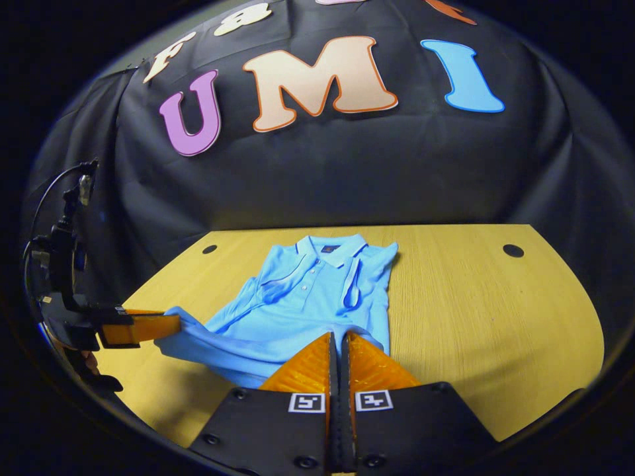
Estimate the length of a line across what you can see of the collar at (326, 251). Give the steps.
True size ≈ 13.9 cm
Endpoints: (298, 253), (360, 250)
Apparent size = √((360 - 298)² + (253 - 250)²) = 62 px
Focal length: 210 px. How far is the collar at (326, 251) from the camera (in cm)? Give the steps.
Depth = focal length × true size / apparent size = 210 × 13.9 / 62 = 47.1 cm
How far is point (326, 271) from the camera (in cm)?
41.5
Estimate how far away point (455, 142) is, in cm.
38.1
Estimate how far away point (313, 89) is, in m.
0.351
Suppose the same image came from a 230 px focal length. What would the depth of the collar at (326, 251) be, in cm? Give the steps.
Depth = focal length × true size / apparent size = 230 × 13.9 / 62 = 51.6 cm
